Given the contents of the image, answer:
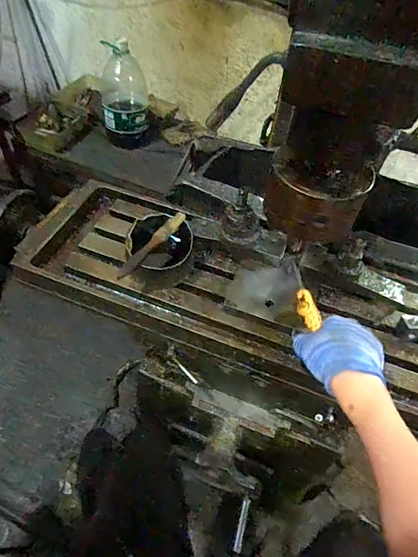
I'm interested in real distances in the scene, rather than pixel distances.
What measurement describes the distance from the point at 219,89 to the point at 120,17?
522 millimetres

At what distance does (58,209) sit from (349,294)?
538 millimetres

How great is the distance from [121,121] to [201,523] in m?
1.354

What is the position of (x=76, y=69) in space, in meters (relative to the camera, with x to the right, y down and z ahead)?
(-0.678, -1.068, 1.922)

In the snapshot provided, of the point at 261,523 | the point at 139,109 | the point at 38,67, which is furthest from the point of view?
the point at 38,67

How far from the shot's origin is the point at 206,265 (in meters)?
0.615

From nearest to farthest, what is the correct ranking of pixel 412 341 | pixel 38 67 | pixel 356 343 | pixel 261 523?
pixel 356 343, pixel 412 341, pixel 261 523, pixel 38 67

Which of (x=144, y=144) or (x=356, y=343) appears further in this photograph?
(x=144, y=144)

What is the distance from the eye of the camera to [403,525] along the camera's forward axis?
0.308 m

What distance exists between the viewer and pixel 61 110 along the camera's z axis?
1.600 metres

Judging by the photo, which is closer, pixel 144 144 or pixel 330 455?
pixel 330 455

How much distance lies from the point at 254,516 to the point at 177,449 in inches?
7.03

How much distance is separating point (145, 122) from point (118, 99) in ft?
0.412

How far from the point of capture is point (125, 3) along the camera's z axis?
158.0 centimetres

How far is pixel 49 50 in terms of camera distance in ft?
6.087

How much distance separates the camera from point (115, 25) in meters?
1.632

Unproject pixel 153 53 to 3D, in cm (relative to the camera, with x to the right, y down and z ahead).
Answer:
(-24.6, -100.2, 167.5)

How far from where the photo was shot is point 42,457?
962 mm

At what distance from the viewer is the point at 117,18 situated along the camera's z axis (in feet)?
5.311

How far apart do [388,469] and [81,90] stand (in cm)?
185.1

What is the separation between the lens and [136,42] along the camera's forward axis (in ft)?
5.444

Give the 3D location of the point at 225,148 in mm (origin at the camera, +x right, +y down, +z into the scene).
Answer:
(35, -282, 812)

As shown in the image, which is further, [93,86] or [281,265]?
[93,86]
